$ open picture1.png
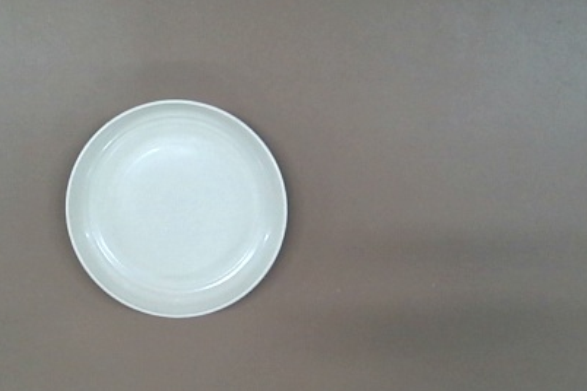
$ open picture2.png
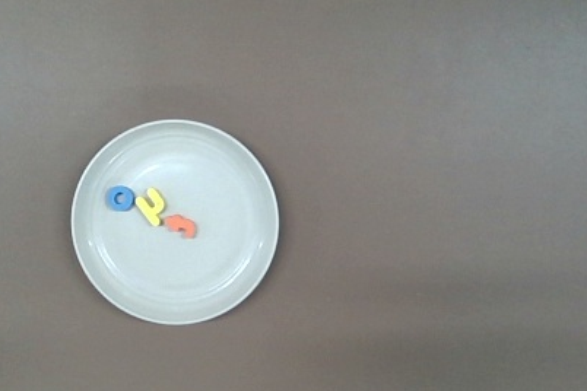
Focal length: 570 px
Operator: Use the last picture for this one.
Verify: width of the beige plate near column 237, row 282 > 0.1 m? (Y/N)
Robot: Y
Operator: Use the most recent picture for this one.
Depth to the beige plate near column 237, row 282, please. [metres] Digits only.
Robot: 0.56
